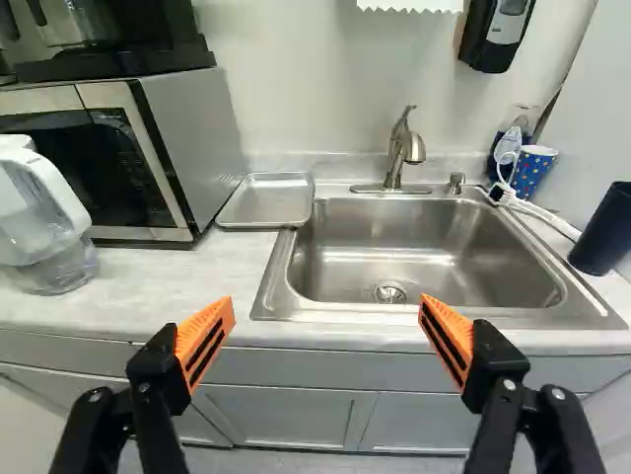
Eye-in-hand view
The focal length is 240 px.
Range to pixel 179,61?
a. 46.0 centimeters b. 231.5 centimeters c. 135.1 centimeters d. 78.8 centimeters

a

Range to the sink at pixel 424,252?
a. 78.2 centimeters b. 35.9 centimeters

a

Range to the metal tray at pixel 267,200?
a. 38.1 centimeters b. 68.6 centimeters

b

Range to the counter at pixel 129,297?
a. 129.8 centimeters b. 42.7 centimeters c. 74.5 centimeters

b

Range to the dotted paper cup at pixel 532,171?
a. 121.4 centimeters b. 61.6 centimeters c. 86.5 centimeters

b

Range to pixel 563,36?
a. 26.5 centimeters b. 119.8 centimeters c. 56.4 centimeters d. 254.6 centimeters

c

